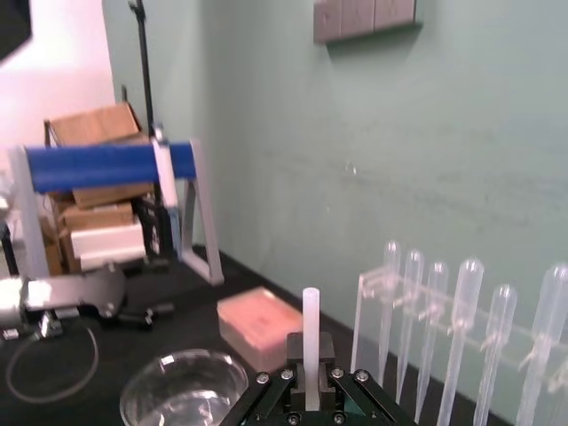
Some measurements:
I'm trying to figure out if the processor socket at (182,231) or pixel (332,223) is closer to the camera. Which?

I can't see the processor socket here.

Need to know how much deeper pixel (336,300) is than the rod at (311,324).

With the rod at (311,324) set to zero depth, pixel (336,300) sits at 0.813 m.

